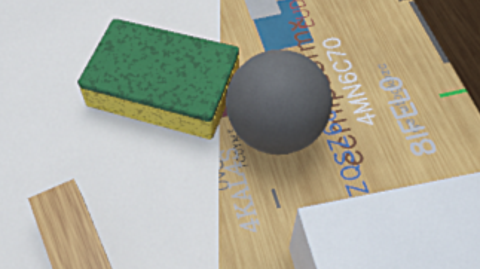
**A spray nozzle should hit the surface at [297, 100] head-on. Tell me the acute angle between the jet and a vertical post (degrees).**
36

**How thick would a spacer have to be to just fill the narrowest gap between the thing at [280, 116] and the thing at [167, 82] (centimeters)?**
0.5

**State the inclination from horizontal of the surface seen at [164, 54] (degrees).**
0

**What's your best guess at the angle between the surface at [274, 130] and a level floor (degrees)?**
66

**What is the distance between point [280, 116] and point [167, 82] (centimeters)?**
8.8

